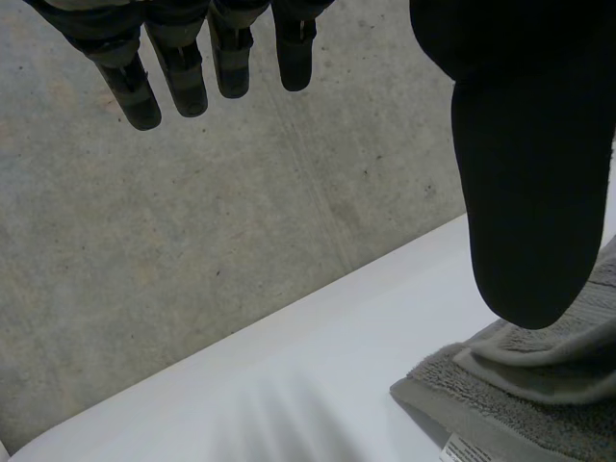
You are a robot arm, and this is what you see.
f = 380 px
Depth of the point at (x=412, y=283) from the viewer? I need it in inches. 19.5
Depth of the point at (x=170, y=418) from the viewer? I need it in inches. 16.2
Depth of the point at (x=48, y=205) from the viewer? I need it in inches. 21.3
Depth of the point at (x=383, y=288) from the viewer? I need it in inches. 20.7
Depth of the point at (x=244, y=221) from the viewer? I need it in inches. 24.5
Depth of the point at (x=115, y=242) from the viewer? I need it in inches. 22.3
